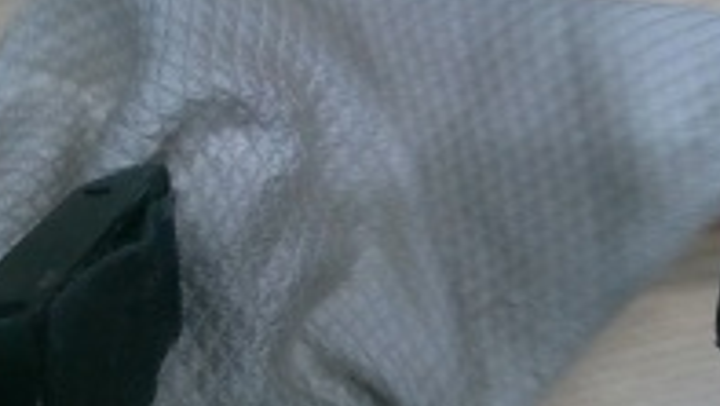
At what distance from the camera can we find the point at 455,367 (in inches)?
4.50

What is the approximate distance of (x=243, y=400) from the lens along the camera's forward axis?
0.110 meters

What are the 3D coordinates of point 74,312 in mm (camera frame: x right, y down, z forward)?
(-26, 10, 72)

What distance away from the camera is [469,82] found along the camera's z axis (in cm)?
12.0

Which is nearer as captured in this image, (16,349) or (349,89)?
(16,349)

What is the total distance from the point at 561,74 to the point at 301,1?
0.040 m

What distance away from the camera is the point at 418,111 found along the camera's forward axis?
121mm

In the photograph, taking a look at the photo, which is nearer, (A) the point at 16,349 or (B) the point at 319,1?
(A) the point at 16,349

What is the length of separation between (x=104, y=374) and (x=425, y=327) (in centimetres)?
4.9

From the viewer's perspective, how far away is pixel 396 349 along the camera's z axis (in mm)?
111

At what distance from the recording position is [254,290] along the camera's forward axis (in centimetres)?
11.1

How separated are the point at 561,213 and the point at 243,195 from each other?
0.047 metres

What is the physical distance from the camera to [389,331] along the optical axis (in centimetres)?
11.2

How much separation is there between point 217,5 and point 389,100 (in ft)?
0.097

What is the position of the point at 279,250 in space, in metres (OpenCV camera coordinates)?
(-0.011, 0.007, 0.112)

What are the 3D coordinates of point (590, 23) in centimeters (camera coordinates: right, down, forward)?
(3.4, -2.6, 11.4)

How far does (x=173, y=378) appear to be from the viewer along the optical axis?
111mm

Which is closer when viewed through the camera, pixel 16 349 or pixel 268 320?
pixel 16 349

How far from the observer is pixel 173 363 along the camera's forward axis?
0.111 meters
